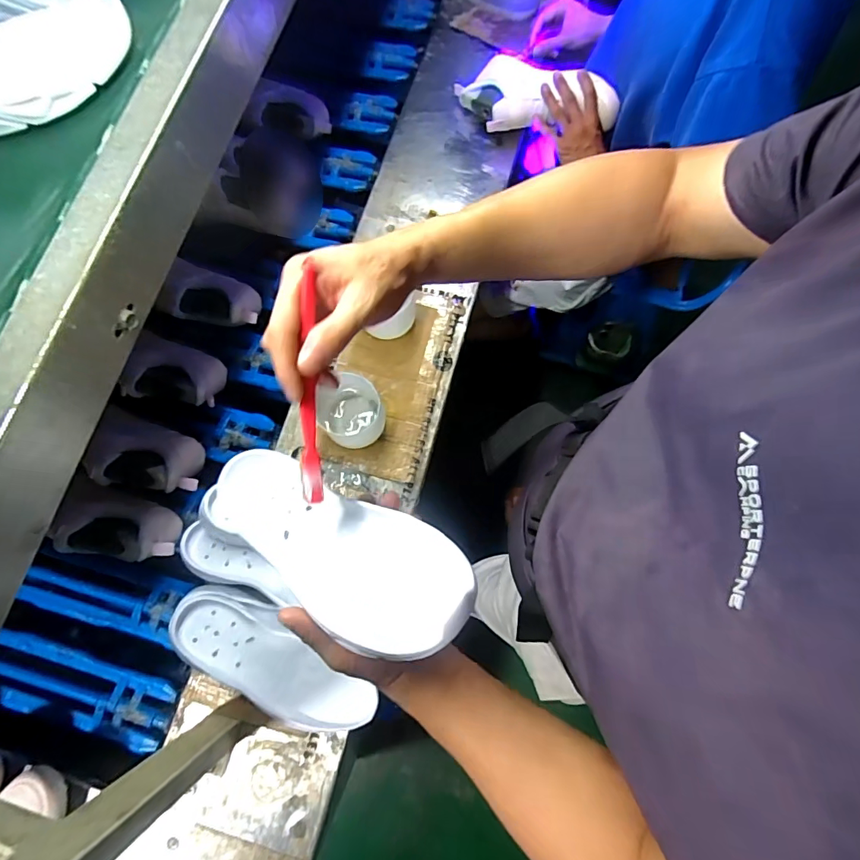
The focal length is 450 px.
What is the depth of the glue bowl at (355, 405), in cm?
67.7
